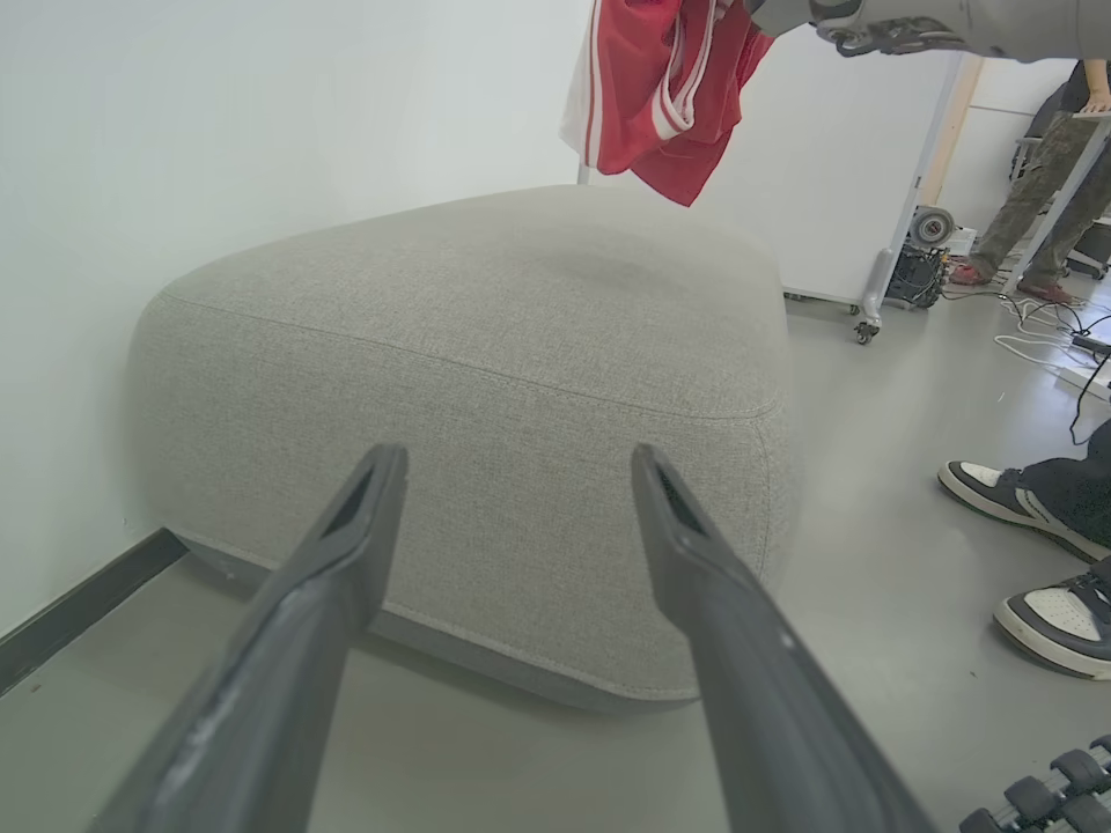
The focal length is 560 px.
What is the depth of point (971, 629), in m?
0.664
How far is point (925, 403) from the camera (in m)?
1.255
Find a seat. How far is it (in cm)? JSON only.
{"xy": [488, 312], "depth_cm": 41.4}
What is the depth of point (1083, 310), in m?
2.161
